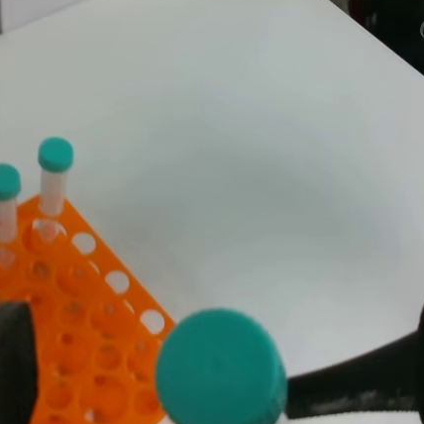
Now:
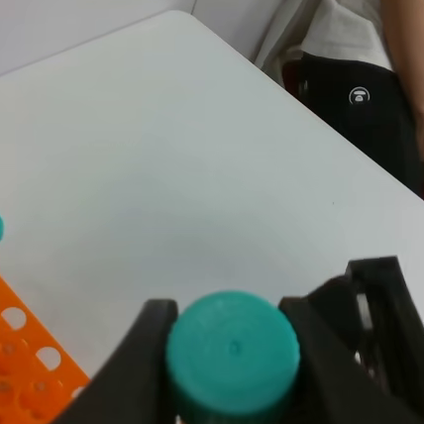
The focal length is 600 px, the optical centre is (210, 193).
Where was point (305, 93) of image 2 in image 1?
[373, 26]
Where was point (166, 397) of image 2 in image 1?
on the gripper
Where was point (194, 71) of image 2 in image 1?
[258, 1]
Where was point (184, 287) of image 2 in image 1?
[247, 221]
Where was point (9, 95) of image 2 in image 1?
[73, 27]
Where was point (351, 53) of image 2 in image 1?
out of view
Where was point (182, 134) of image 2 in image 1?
[245, 67]
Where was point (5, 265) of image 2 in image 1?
[73, 194]
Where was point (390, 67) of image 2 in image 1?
out of view
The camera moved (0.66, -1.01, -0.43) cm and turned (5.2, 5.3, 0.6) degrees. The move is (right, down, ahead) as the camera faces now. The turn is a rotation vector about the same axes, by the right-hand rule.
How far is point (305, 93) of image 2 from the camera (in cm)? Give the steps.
Match in image 1: (373, 26)
Lens distortion: small
Without the rotation = (373, 26) rotated by (-5.2, -5.3, -0.6) degrees = (311, 85)
Parallax in y = 85 - 93 = -8 px, too small to triangulate
Depth ~ 97.0 cm
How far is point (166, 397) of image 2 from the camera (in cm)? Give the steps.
Match in image 1: it moves with the camera, so can't triangulate
Depth ~ 10.5 cm
